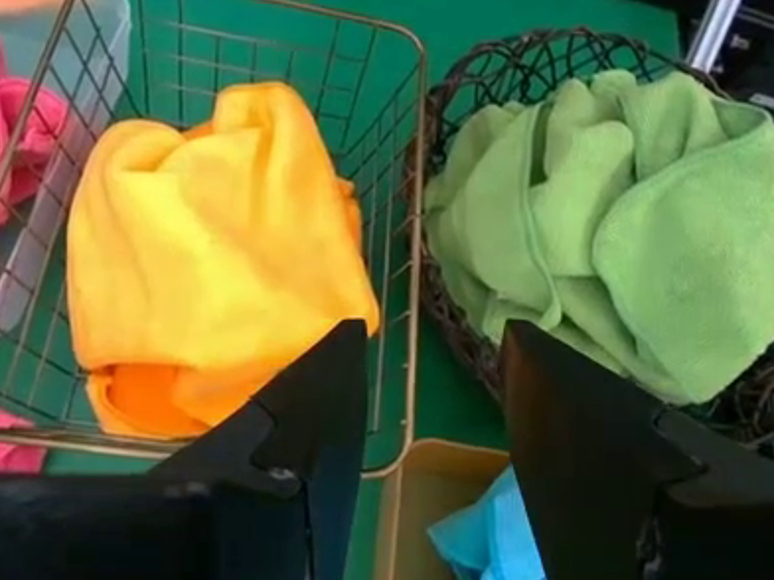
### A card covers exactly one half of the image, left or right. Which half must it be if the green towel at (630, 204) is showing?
left

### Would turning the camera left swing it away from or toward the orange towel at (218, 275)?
toward

